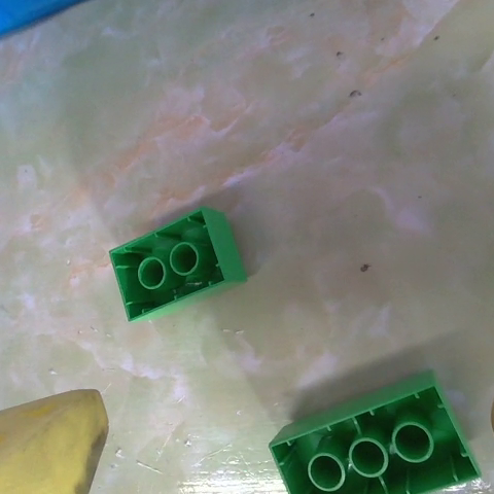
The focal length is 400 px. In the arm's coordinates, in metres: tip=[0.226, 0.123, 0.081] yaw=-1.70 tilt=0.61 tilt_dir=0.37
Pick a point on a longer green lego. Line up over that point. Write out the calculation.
Longer green lego: at (394, 439)
Going straight down, the gripper lands at: (353, 354)
Gap right in the picture ≈ 0.016 m
Gap up in the picture ≈ -0.024 m
Picture right, in the arm's axes = (cos(yaw), sin(yaw)) = (cos(-1.70), sin(-1.70)) = (-0.129, -0.992)
Picture up, in the arm's axes = (-sin(yaw), cos(yaw)) = (0.992, -0.129)
Move = gap right × picture right + gap up × picture up = 0.016 × (-0.129, -0.992) + (-0.024) × (0.992, -0.129) = (-0.026, -0.013) m
New position = tip + move = (0.226, 0.123) + (-0.026, -0.013) = (0.200, 0.110) m
Length of the move = √((-0.026)² + (-0.013)²) = 0.029 m
Lined up already (within 0.02 m)? 0.029 ≥ 0.02, so no
